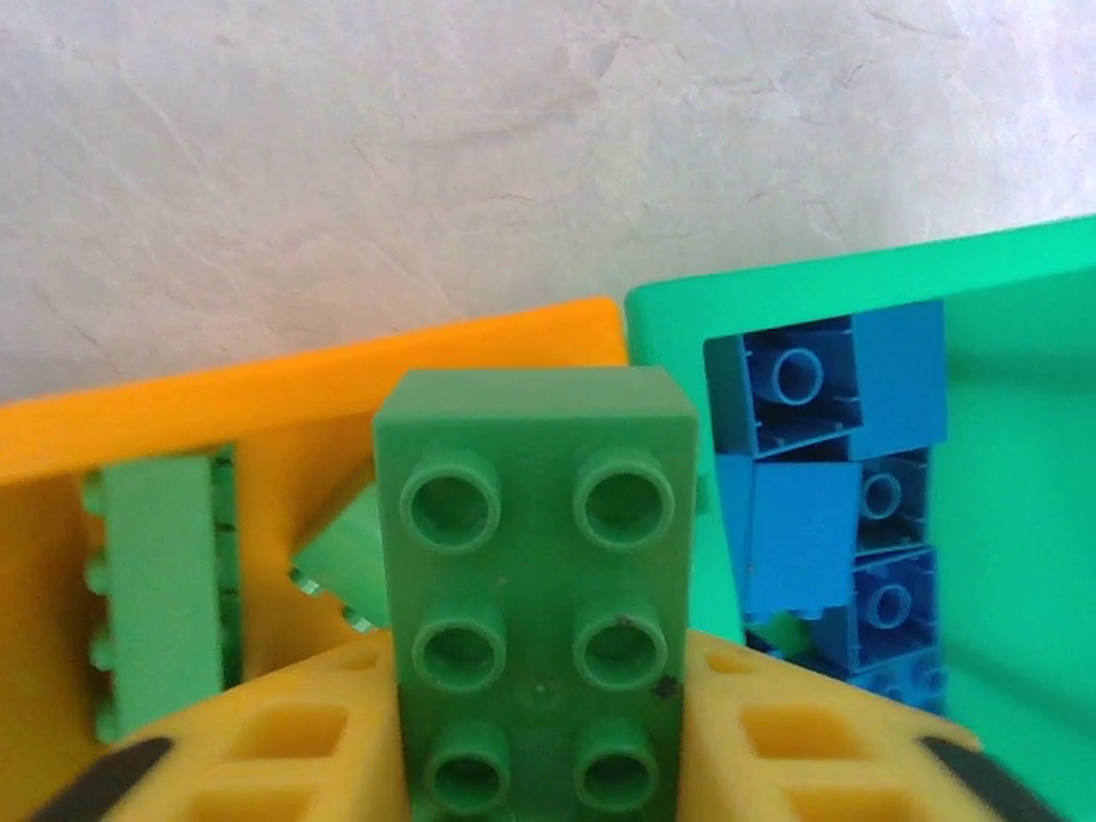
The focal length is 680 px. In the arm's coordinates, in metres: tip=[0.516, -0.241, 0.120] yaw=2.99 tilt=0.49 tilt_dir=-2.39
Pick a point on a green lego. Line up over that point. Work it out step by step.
Green lego: at (535, 567)
Where the gripper would land: (543, 667)
Gap right in the image ≈ -0.007 m
Gap up in the image ≈ 0.020 m
Image right, in the arm's axes = (cos(yaw), sin(yaw)) = (cos(2.99), sin(2.99)) = (-0.989, 0.151)
Image up, in the arm's axes = (-sin(yaw), cos(yaw)) = (-0.151, -0.989)
Move = gap right · image right + gap up · image up = -0.007 · (-0.989, 0.151) + 0.020 · (-0.151, -0.989) = (0.004, -0.021) m
Goal = tip + move = (0.516, -0.241) + (0.004, -0.021) = (0.520, -0.262) m
Distance to move = √(0.004² + (-0.021)²) = 0.021 m
Already lined up (within 0.02 m)? 0.021 ≥ 0.02, so no
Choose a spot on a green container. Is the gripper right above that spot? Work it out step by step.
Green container: at (1011, 516)
Where the gripper would land: (543, 667)
Gap right in the image ≈ 0.143 m
Gap up in the image ≈ 0.001 m
Image right, in the arm's axes = (cos(yaw), sin(yaw)) = (cos(2.99), sin(2.99)) = (-0.989, 0.151)
Image up, in the arm's axes = (-sin(yaw), cos(yaw)) = (-0.151, -0.989)
Move = gap right · image right + gap up · image up = 0.143 · (-0.989, 0.151) + 0.001 · (-0.151, -0.989) = (-0.142, 0.021) m
Goal = tip + move = (0.516, -0.241) + (-0.142, 0.021) = (0.374, -0.220) m
Distance to move = √((-0.142)² + 0.021²) = 0.144 m
Lined up (within 0.02 m)? 0.144 ≥ 0.02, so no
